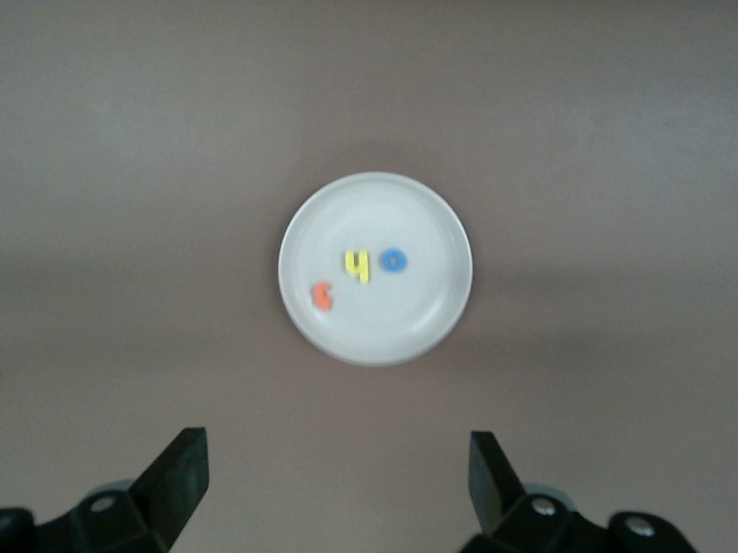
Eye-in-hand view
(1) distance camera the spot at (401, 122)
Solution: about 449 mm
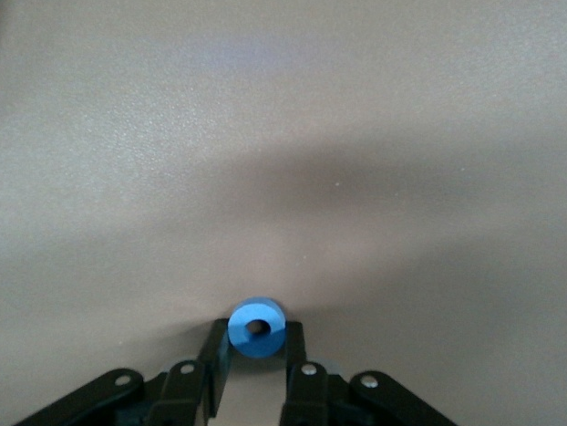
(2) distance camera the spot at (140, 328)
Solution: about 157 mm
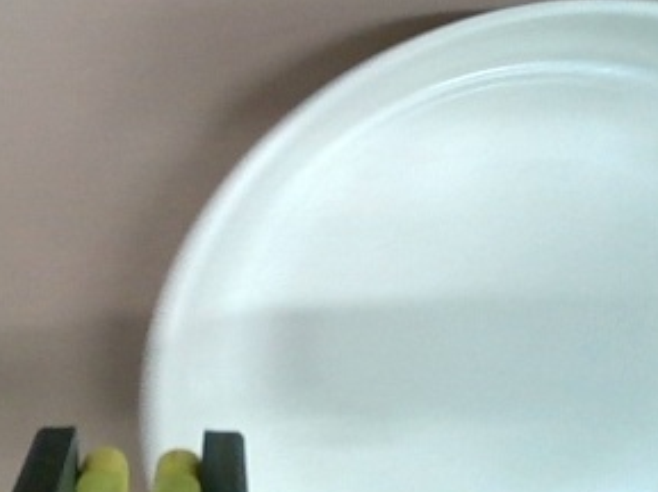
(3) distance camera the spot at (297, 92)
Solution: about 215 mm
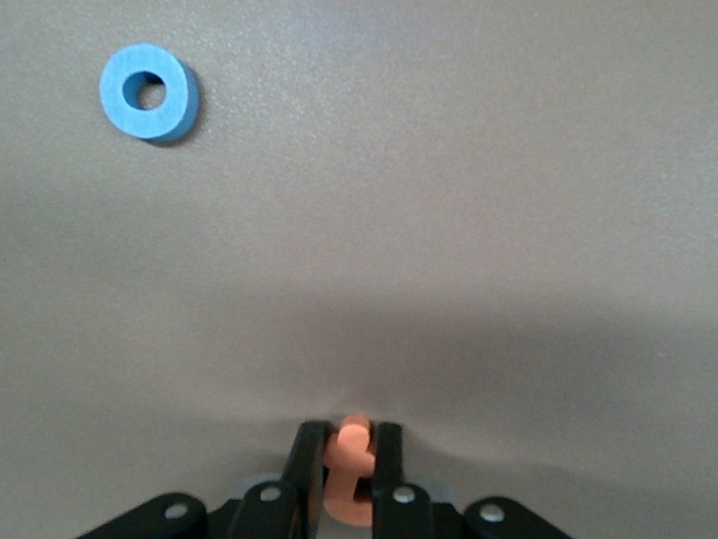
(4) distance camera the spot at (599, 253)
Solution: about 148 mm
